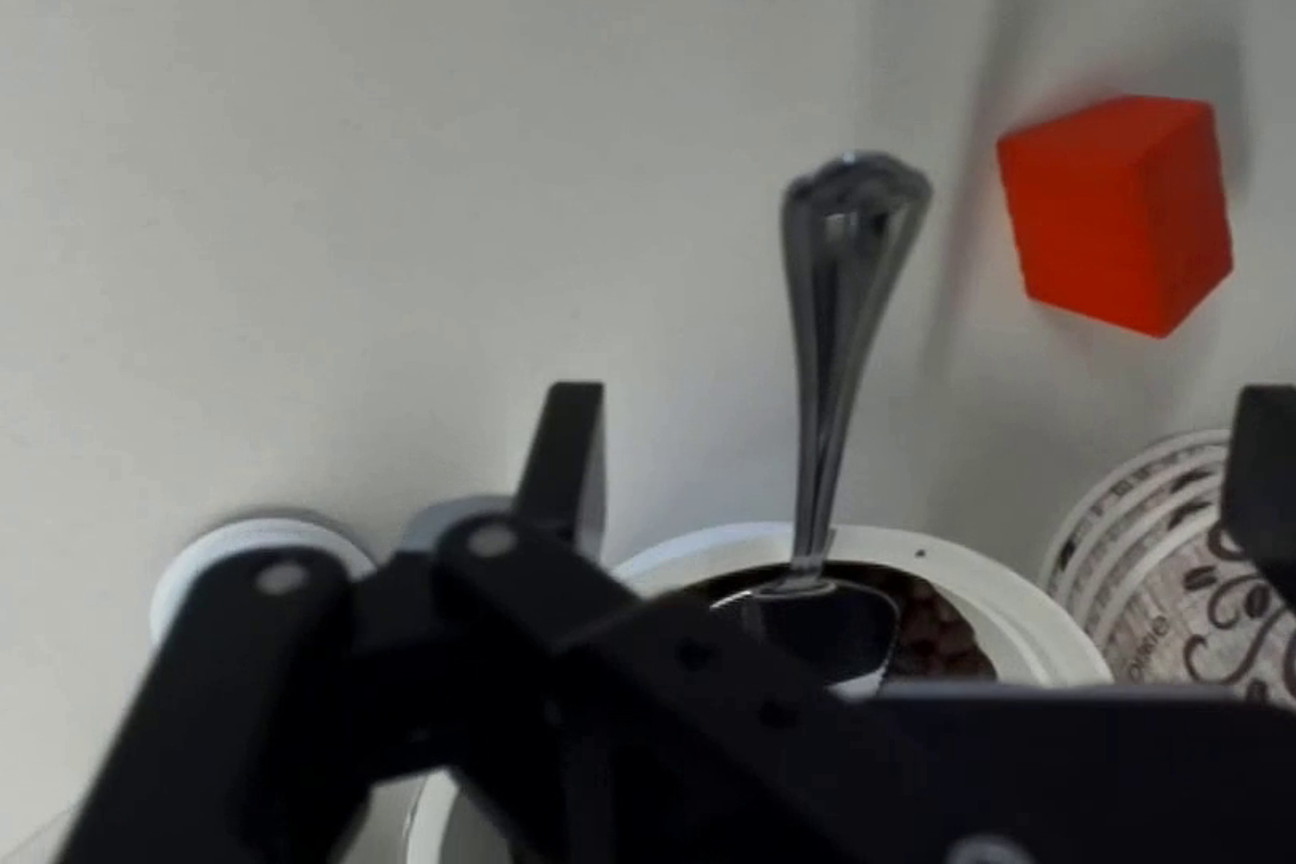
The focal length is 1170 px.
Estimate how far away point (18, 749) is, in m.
0.266
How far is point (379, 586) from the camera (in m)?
0.116
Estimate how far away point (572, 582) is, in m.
0.108
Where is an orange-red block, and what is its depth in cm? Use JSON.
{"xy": [1113, 171], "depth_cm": 23.0}
